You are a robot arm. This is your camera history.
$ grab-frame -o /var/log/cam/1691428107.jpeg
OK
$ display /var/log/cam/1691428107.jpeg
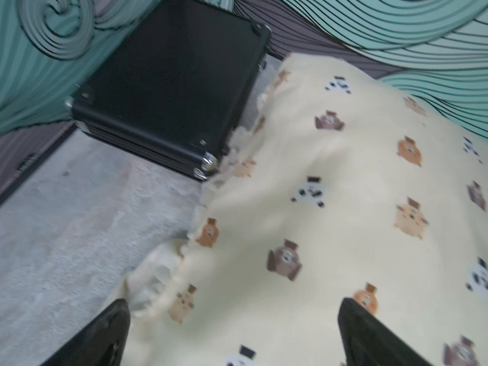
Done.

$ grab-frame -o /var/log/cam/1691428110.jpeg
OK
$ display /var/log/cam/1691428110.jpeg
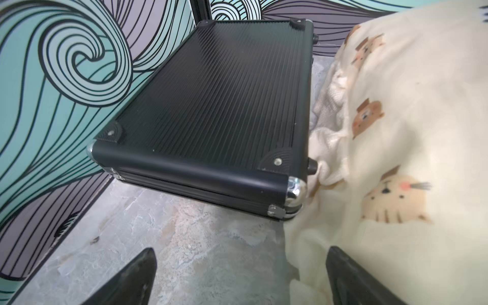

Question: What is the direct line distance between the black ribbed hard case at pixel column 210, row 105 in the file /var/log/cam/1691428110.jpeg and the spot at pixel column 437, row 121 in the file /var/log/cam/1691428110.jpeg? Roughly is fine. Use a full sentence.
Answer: Between the black ribbed hard case at pixel column 210, row 105 in the file /var/log/cam/1691428110.jpeg and the spot at pixel column 437, row 121 in the file /var/log/cam/1691428110.jpeg, the distance is 17 cm.

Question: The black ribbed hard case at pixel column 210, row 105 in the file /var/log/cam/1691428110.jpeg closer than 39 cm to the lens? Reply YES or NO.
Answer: YES

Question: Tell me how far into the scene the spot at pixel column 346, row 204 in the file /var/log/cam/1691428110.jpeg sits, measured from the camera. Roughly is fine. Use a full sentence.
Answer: The spot at pixel column 346, row 204 in the file /var/log/cam/1691428110.jpeg appears at a camera distance of 11 cm.

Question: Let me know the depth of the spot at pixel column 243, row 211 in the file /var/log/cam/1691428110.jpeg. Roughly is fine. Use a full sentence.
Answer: Looking through the camera, the spot at pixel column 243, row 211 in the file /var/log/cam/1691428110.jpeg is about 16 cm away.

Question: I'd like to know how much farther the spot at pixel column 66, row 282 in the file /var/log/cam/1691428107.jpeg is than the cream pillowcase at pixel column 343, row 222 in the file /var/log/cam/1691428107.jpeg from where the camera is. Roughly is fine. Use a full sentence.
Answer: From the viewpoint, the spot at pixel column 66, row 282 in the file /var/log/cam/1691428107.jpeg is farther than the cream pillowcase at pixel column 343, row 222 in the file /var/log/cam/1691428107.jpeg by approximately 4 cm.

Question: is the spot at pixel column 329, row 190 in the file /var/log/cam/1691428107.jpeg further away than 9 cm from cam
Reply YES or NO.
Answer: YES

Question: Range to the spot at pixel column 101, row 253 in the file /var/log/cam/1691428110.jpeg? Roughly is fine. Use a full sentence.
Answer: Seen from the camera, the spot at pixel column 101, row 253 in the file /var/log/cam/1691428110.jpeg lies at a depth of 17 cm.

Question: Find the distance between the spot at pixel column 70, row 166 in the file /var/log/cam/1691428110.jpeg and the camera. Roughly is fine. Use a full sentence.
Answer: The z-distance from the camera to the spot at pixel column 70, row 166 in the file /var/log/cam/1691428110.jpeg is 22 cm.

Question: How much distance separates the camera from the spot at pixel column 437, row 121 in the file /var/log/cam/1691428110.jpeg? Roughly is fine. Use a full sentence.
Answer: The z-distance from the camera to the spot at pixel column 437, row 121 in the file /var/log/cam/1691428110.jpeg is 9 cm.

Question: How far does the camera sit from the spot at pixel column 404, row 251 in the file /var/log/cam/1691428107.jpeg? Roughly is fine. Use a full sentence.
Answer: In camera coordinates, the spot at pixel column 404, row 251 in the file /var/log/cam/1691428107.jpeg has a depth of 19 cm.

